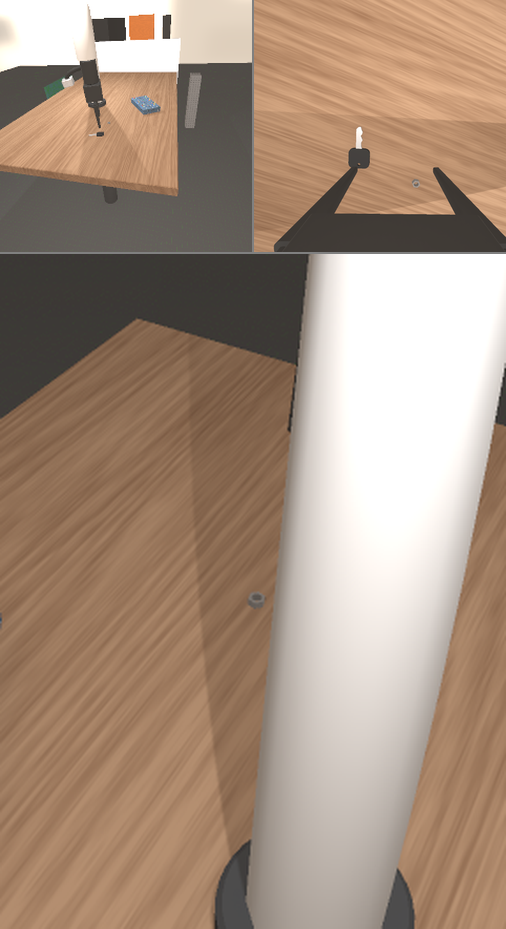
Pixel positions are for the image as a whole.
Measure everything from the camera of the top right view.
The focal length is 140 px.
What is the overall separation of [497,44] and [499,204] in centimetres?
21.8

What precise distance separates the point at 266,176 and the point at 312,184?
5.9 centimetres

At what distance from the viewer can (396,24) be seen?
15.8cm

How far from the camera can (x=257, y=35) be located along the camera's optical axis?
17.3cm

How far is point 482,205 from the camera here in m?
0.192

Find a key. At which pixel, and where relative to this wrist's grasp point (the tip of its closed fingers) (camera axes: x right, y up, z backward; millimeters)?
(359, 153), offset (-44, 15, -27)

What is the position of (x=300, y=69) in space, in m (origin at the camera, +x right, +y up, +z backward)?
(-0.091, 0.066, -0.176)

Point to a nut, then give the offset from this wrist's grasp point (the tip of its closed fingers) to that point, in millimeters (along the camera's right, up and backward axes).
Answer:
[416, 184], offset (33, -32, -30)

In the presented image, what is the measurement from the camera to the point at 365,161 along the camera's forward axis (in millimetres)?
189

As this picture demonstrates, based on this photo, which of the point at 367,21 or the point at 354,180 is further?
the point at 354,180

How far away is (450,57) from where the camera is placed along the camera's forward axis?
159mm

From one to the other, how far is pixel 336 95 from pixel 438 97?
125 mm

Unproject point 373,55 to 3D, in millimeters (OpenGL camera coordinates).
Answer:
(-7, 82, -166)

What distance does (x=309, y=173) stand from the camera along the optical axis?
0.661ft

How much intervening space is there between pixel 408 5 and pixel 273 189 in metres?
0.285

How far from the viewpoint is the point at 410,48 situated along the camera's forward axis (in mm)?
161

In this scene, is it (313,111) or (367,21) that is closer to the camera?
(367,21)

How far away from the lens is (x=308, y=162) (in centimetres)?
19.8
